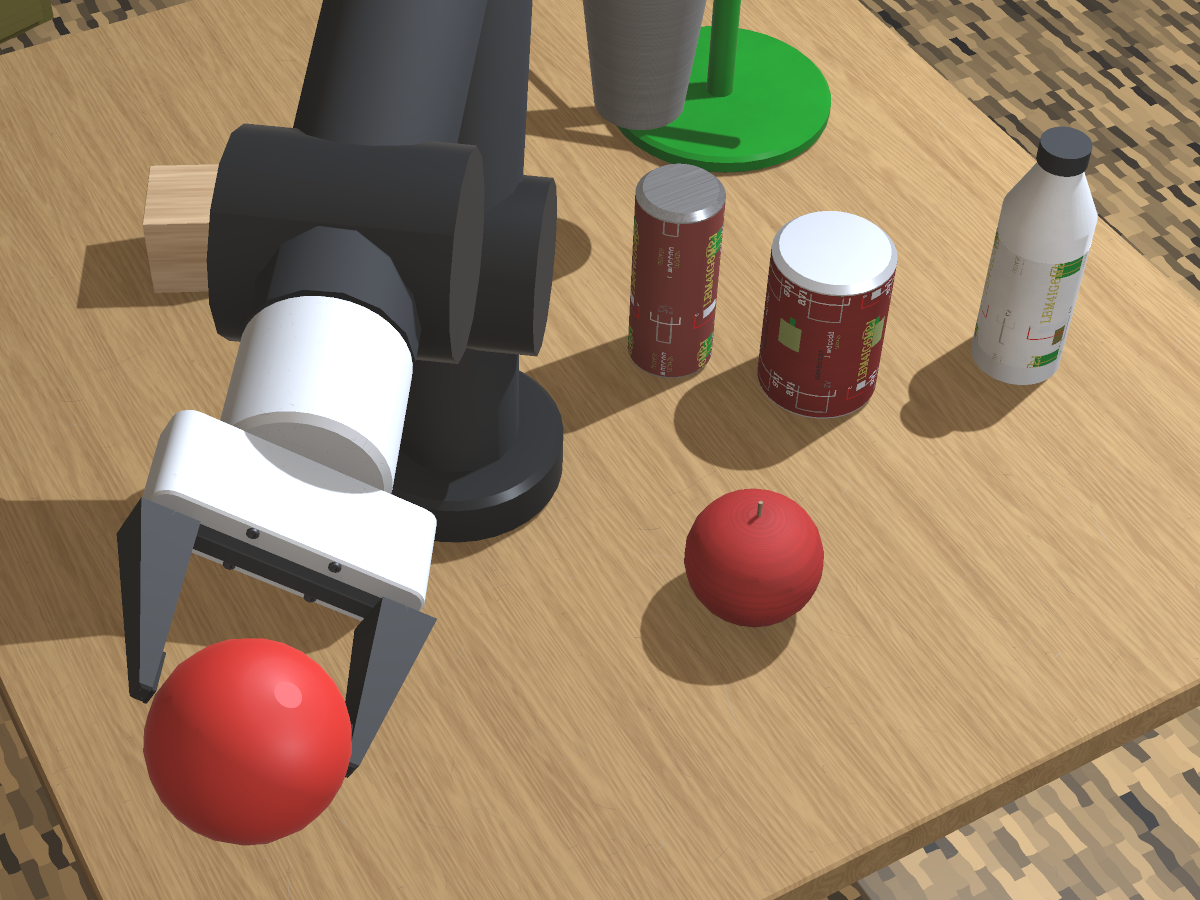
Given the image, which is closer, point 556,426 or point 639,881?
point 639,881

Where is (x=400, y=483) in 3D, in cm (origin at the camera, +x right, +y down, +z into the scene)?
(-11.3, 1.9, 116.5)

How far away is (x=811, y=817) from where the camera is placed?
1060mm

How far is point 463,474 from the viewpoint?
46.09 inches

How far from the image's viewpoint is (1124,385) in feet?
4.215

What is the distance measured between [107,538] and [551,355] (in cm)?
29.8

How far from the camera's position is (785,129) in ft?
4.696

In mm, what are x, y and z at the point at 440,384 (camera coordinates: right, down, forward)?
(-87, -36, 1120)

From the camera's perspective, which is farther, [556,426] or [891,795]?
[556,426]

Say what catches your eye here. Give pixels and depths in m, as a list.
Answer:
- can [675,269]: 1.207 m

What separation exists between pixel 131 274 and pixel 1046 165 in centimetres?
58.4

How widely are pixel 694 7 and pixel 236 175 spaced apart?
1.440 ft

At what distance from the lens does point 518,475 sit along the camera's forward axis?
117.1cm

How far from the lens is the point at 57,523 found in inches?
46.59

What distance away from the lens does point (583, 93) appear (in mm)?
1477

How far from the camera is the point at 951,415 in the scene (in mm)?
1263

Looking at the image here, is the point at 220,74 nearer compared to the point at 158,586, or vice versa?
the point at 158,586

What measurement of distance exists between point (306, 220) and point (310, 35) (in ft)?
2.296
